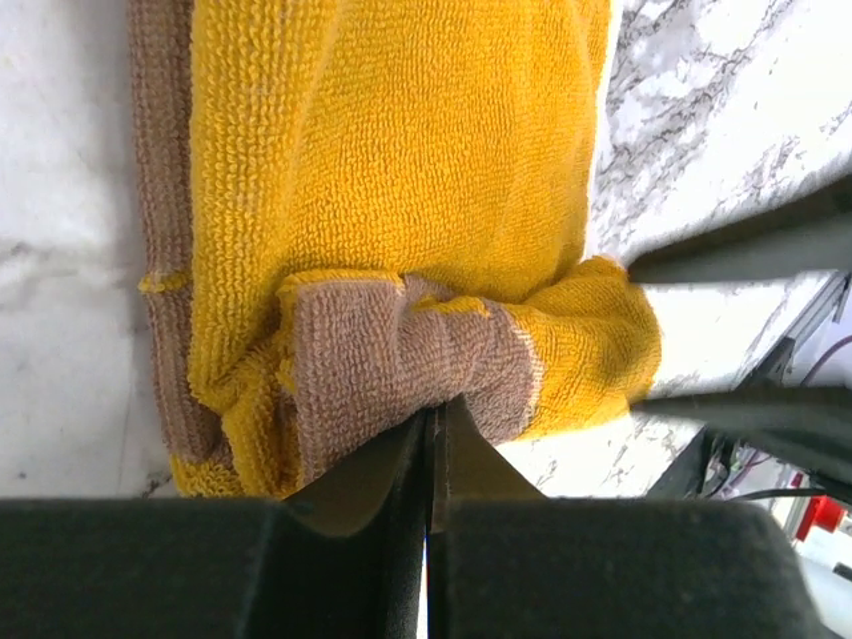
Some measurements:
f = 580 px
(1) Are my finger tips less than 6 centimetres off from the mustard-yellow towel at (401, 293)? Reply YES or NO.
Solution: YES
